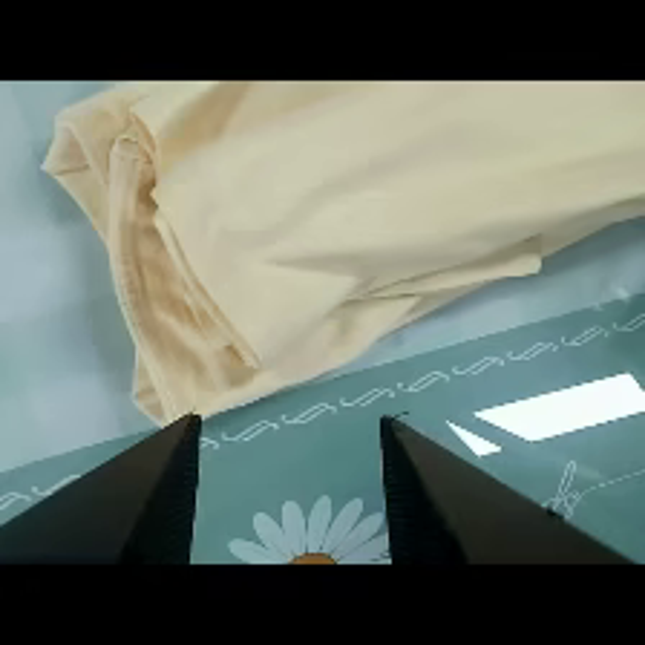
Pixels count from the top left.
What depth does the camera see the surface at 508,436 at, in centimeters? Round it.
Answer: 43 cm.
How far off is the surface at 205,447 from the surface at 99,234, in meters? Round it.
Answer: 0.13 m.
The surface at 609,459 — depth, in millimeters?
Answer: 459 mm.
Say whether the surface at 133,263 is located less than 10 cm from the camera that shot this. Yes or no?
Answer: No.
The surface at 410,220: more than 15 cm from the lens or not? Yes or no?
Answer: Yes.
